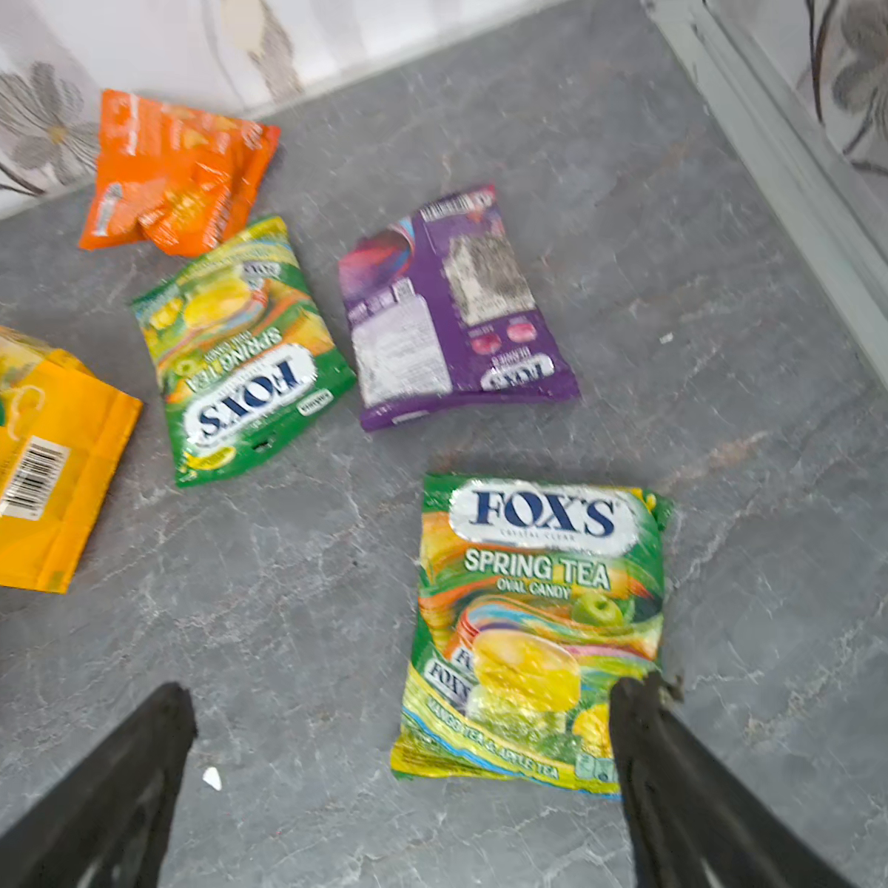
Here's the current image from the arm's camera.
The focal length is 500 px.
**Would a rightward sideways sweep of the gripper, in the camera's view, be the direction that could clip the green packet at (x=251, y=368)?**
no

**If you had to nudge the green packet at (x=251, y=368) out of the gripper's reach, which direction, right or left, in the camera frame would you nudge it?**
left

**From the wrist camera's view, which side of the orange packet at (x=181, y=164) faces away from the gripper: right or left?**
left

